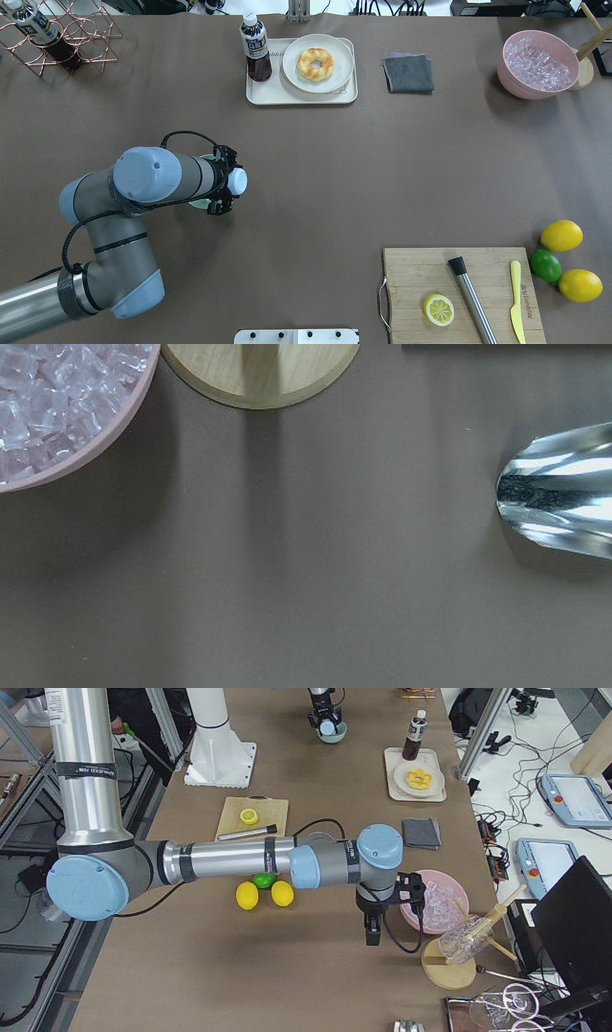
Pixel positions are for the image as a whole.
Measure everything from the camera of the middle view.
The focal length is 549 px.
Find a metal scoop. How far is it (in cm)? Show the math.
Position in the image: (565, 494)
Opposite edges: (554, 435), (554, 547)
Apparent size = 547 - 435 = 112 px
Physical size ≈ 7.5 cm
Distance from the camera = focal length · physical size / apparent size = 549 · 7.5 / 112 = 36.8 cm
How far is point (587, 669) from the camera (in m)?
0.37
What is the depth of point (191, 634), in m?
0.36
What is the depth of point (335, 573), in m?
0.37
